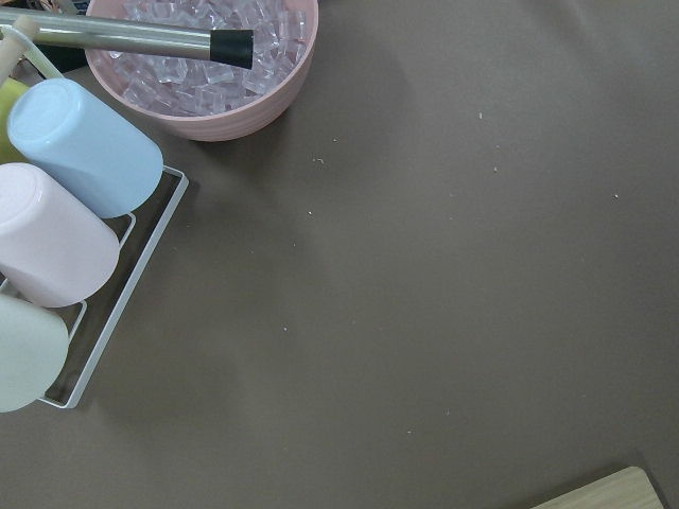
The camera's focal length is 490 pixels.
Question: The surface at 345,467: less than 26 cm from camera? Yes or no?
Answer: no

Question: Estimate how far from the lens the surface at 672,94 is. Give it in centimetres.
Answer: ~49.0 cm

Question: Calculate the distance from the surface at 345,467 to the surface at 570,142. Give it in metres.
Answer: ~0.363 m

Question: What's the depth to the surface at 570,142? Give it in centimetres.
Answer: ~47.6 cm

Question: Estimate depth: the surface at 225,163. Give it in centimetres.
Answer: ~47.5 cm

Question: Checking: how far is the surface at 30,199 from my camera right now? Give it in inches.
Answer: ~11.6 in

